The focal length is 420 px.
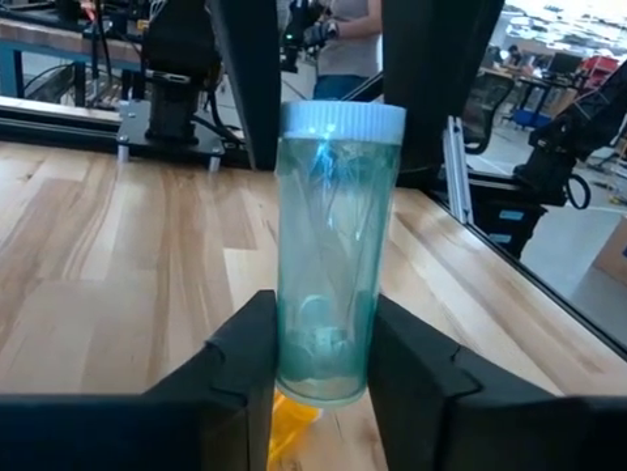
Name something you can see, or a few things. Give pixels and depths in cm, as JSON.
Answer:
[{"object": "pale green bottle", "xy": [333, 249], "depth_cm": 8.7}]

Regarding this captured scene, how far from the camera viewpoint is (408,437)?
7.6 cm

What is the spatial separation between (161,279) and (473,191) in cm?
51.7

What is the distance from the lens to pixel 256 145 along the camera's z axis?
87mm

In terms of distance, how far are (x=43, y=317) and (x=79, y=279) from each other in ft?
0.140

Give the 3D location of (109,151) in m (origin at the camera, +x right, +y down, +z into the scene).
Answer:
(-0.245, -0.101, 0.491)

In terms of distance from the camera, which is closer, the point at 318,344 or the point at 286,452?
the point at 318,344

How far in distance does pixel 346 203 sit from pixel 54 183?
407mm

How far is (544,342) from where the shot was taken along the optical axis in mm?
357

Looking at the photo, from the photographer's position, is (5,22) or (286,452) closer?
(286,452)

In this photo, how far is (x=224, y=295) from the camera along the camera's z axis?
30.9 centimetres

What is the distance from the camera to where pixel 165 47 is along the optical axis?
447 mm

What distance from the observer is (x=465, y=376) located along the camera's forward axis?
66 mm

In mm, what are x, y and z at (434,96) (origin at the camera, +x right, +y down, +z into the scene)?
(27, -31, 97)

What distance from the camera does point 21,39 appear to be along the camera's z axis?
1.238 m

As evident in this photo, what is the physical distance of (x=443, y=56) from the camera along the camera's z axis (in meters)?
0.095

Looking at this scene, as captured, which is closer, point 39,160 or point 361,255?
point 361,255

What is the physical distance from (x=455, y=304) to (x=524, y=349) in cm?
6.3
